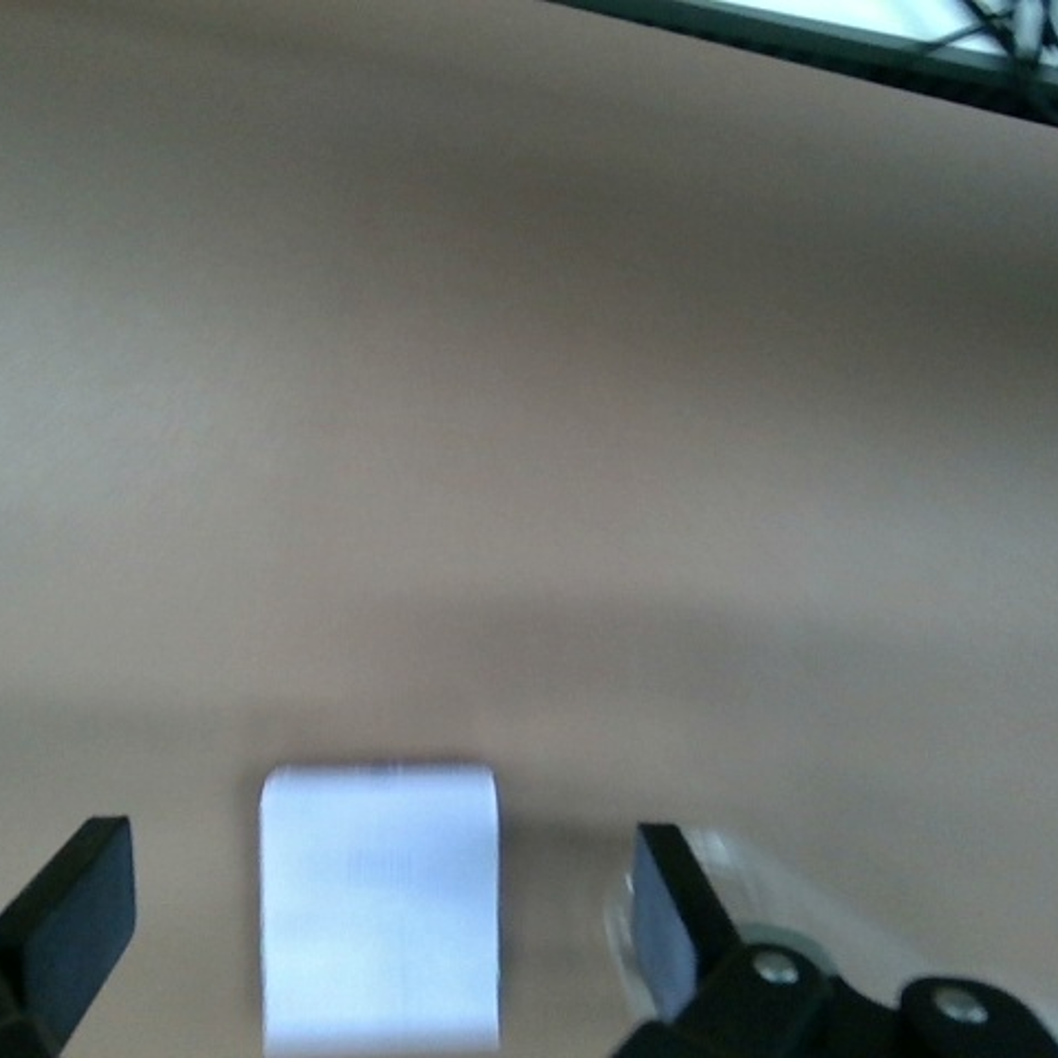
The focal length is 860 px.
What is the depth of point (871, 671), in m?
0.299
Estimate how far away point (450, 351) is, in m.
0.281
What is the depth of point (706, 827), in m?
0.294
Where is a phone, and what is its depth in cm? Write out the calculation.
Pixel: (380, 904)
Edge pixels: (260, 913), (498, 909)
Size in the image = √((498 - 260)² + (913 - 909)²) = 238 px
Actual size ≈ 7.4 cm
Distance from the camera = focal length × actual size / size in the image = 860 × 7.4 / 238 = 26.7 cm
